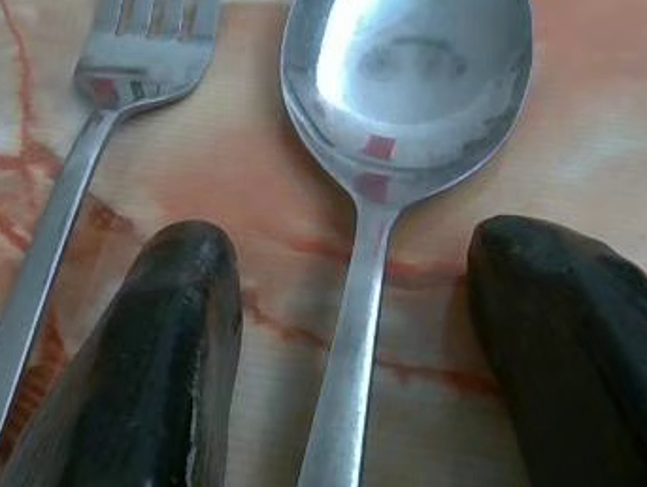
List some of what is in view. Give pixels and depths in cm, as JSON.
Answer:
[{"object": "steel fork", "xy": [148, 65], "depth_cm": 12.7}, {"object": "steel spoon", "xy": [406, 48], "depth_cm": 11.9}]

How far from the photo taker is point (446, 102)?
0.382 ft

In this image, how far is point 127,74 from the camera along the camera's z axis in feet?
0.41

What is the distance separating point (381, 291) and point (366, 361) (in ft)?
0.04

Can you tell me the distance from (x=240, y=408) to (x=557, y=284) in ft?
0.13

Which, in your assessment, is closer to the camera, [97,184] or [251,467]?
[251,467]

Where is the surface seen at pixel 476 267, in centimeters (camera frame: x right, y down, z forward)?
(2.0, 0.3, 10.2)

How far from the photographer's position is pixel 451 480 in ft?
0.30

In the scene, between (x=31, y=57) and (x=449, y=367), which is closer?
(x=449, y=367)

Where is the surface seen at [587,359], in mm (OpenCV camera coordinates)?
(26, 11, 77)

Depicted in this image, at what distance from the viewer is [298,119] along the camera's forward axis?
0.379ft

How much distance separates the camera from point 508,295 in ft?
0.32

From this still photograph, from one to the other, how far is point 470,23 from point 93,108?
0.204 ft

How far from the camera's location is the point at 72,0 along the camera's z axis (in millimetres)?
138

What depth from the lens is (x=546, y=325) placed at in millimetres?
88

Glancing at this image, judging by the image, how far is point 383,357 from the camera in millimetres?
100

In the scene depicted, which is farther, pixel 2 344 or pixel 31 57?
pixel 31 57

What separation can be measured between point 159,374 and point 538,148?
74mm
